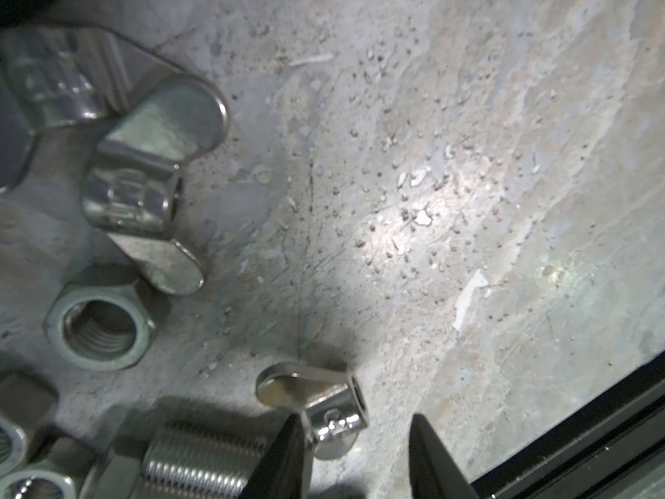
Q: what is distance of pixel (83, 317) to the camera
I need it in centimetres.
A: Somewhere near 9.0cm.
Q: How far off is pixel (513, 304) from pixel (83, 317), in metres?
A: Approximately 0.135m.
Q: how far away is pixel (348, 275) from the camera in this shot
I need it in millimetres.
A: It's roughly 107mm from the lens.
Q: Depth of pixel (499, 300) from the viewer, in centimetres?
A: 11.9cm or so.
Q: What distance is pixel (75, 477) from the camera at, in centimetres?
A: Roughly 10.6cm.
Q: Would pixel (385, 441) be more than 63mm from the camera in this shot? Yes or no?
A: yes
